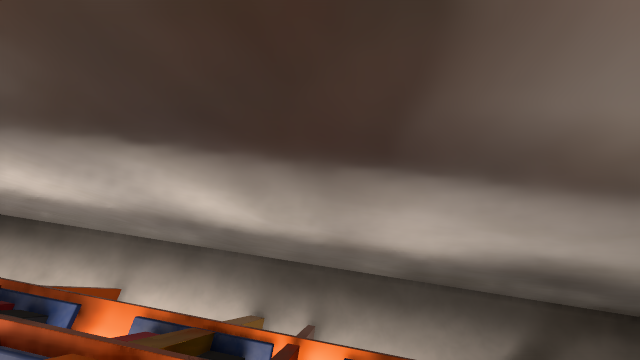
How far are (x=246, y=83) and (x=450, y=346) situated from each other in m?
2.325

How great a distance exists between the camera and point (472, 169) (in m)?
0.397

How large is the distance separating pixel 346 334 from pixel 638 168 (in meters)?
2.036

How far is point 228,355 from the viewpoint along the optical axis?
115.7cm

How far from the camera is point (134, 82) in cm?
33.4

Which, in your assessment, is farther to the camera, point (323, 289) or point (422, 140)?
point (323, 289)

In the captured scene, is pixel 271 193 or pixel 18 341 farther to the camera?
pixel 18 341

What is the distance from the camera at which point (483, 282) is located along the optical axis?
1.530 m

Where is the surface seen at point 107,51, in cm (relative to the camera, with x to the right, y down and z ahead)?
(-24.1, -14.6, 29.1)

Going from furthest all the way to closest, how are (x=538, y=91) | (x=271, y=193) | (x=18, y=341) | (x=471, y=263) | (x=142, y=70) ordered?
(x=471, y=263) → (x=18, y=341) → (x=271, y=193) → (x=142, y=70) → (x=538, y=91)

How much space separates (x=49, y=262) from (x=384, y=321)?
302.8cm

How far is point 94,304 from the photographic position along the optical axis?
1352mm

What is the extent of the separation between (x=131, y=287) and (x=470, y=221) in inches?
105.78

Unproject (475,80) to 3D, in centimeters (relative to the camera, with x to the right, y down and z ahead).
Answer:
(15.1, -9.6, 24.8)

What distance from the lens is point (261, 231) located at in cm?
116.1

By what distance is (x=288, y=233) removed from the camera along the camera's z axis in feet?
3.619

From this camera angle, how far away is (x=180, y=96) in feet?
1.134

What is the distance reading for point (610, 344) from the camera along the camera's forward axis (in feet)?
5.999

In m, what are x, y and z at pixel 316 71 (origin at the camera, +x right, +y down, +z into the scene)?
(-0.004, -0.114, 0.269)

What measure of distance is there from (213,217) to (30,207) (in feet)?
5.326

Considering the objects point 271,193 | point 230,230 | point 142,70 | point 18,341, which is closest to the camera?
point 142,70

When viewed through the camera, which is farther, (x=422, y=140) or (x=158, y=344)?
(x=158, y=344)

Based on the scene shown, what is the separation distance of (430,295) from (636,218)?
1815 millimetres
